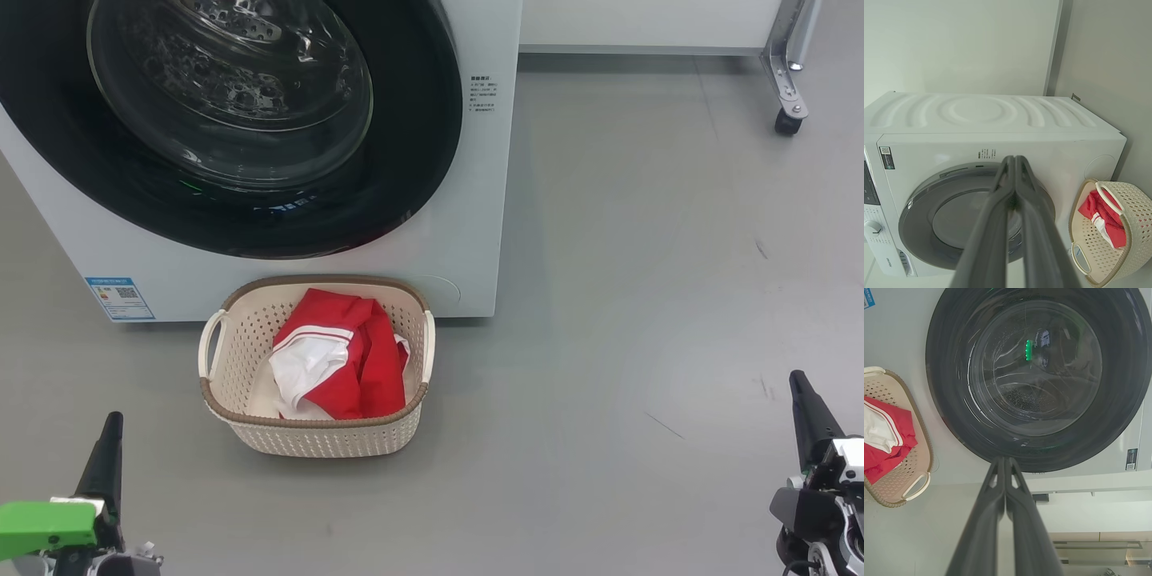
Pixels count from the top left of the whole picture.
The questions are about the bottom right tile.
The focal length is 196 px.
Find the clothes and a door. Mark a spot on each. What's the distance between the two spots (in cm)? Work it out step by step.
Clothes: pixel (885, 447), depth ≈ 44.3 cm
Door: pixel (952, 388), depth ≈ 45.7 cm
Offset in the image plane ≈ 20.6 cm
Depth offset = 45.7 − 44.3 = 1.4 cm
Total distance = √(offset in the image plane² + depth offset²) = √(20.6² + 1.4²) = 20.6 cm
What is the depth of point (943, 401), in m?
0.469
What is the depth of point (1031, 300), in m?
0.394
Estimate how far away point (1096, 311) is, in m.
0.370
